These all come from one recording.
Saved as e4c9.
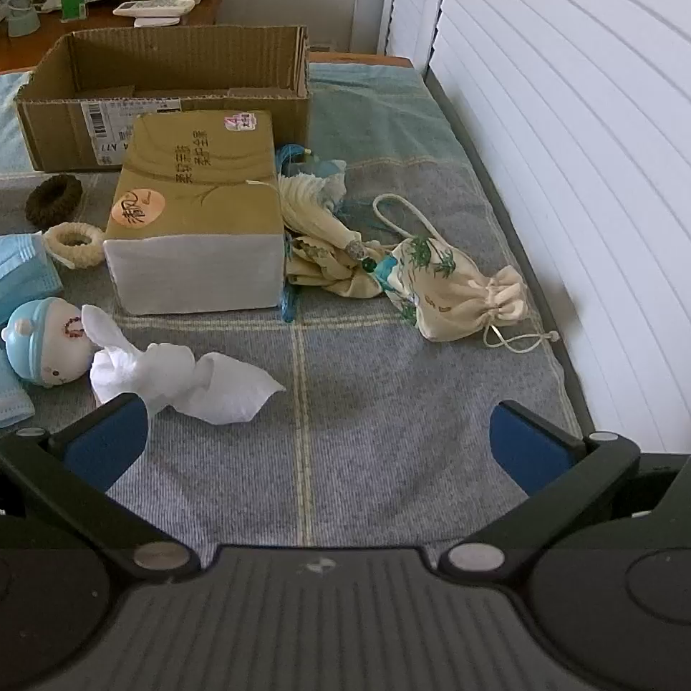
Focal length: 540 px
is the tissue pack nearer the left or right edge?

left

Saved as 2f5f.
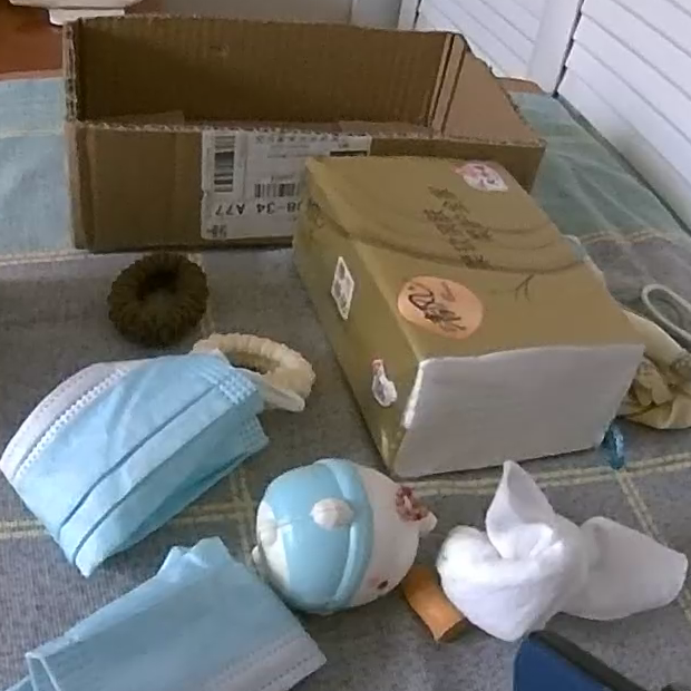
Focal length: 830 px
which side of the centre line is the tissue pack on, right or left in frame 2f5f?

right

